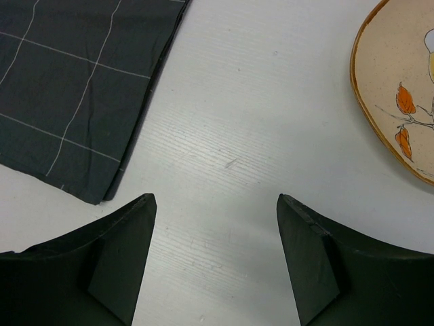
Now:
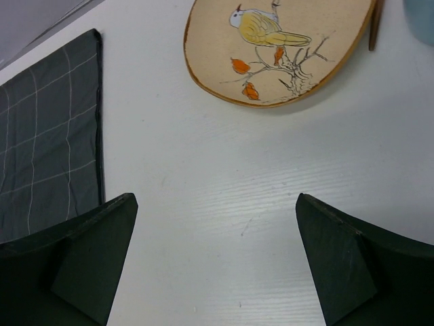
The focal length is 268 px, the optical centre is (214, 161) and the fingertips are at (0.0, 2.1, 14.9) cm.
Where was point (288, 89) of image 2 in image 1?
out of view
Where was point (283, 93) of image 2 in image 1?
out of view
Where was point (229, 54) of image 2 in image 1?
[400, 77]
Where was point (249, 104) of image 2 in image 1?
[401, 158]
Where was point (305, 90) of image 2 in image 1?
out of view
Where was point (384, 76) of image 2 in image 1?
out of view
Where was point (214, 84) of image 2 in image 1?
[369, 103]
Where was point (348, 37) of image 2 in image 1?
out of view
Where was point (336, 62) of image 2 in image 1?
out of view
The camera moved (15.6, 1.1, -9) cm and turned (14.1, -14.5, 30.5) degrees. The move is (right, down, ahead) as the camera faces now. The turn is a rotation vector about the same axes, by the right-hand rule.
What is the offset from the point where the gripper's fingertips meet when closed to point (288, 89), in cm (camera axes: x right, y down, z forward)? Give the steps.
Same point in image 1: out of view, so can't triangulate
Depth by eye ~ 25.9 cm
Right of the camera = (x - centre x) * depth / focal length = (288 - 214) * 25.9 / 268 = 7.2 cm
Down from the camera = (y - centre y) * depth / focal length = (89 - 161) * 25.9 / 268 = -7.0 cm
Offset = (right, down, depth) - fingertips = (7.2, -7.0, 25.9) - (0.0, 2.1, 14.9) = (7.2, -9.1, 11.0) cm
If I closed now, would that point be between the fingertips? no
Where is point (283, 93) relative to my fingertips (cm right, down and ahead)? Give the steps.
Same point in image 1: out of view, so can't triangulate
Depth by eye ~ 25.9 cm
Right of the camera = (x - centre x) * depth / focal length = (283 - 214) * 25.9 / 268 = 6.7 cm
Down from the camera = (y - centre y) * depth / focal length = (93 - 161) * 25.9 / 268 = -6.6 cm
Offset = (right, down, depth) - fingertips = (6.7, -6.6, 25.9) - (0.0, 2.1, 14.9) = (6.7, -8.7, 11.0) cm
If I closed now, would that point be between the fingertips? no
